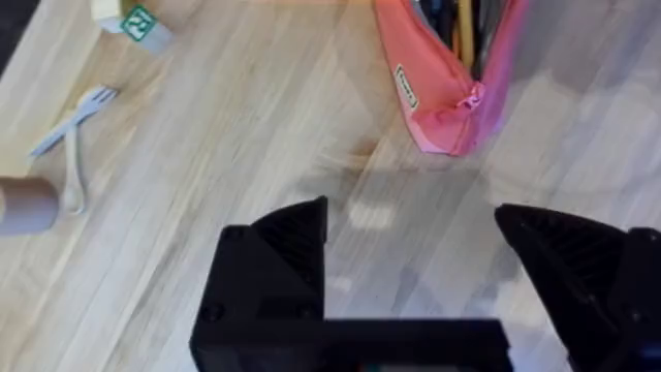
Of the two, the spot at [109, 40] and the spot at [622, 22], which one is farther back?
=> The spot at [109, 40].
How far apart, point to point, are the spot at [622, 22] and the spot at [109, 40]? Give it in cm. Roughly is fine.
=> 49 cm.
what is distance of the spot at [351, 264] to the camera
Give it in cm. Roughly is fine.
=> 35 cm.
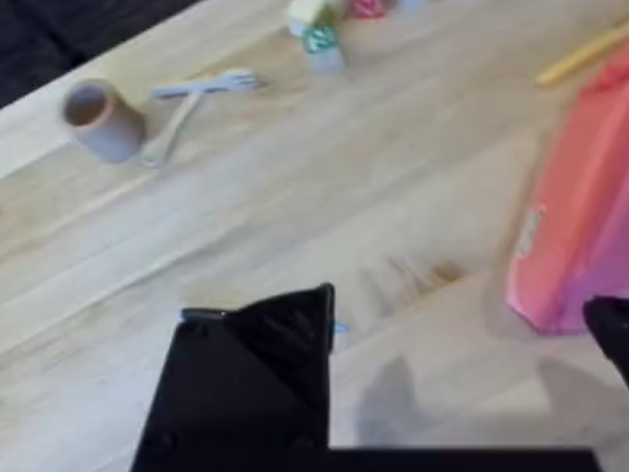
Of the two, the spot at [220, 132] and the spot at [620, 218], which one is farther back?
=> The spot at [220, 132].
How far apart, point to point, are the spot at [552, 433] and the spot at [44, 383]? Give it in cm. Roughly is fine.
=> 41 cm.
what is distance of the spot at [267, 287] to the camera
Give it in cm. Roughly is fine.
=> 47 cm.
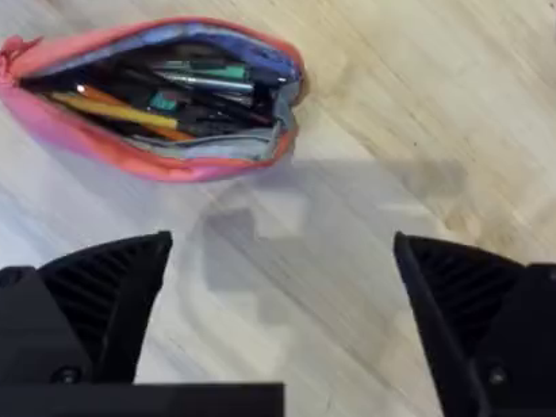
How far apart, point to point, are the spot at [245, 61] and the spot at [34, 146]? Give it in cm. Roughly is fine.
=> 19 cm.
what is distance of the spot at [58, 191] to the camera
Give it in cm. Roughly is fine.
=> 41 cm.
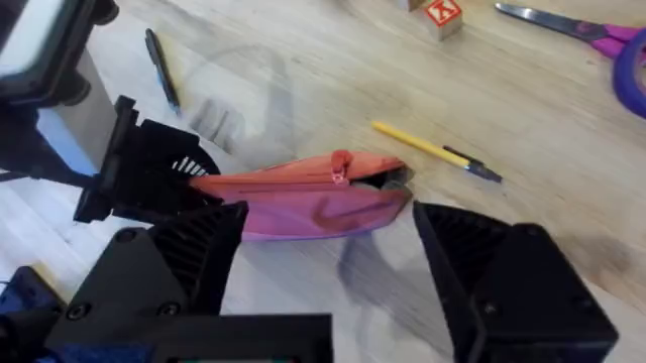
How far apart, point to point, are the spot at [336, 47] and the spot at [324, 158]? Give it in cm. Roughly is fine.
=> 17 cm.
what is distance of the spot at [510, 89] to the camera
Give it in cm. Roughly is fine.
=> 39 cm.
